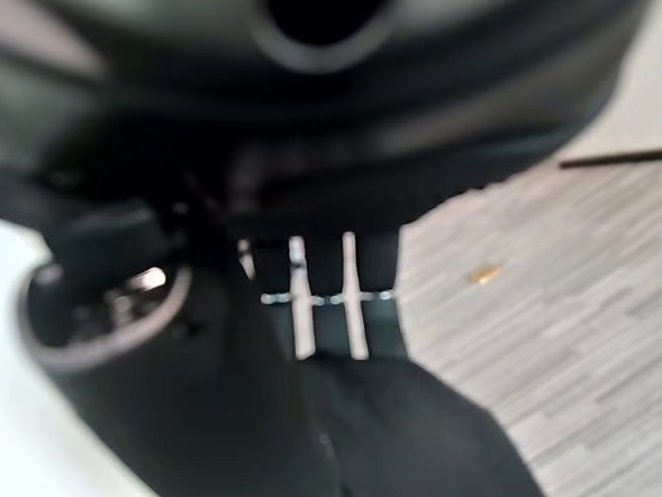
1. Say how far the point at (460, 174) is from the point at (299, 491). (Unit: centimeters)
approx 7.6 centimeters
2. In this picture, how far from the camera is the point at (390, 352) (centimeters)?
That's 11.4 centimeters.
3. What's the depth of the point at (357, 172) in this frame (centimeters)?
Its depth is about 6.1 centimeters.
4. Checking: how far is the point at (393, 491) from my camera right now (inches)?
The camera is 3.3 inches from the point at (393, 491).
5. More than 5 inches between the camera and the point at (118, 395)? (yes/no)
no
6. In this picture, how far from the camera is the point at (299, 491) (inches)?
About 3.0 inches.
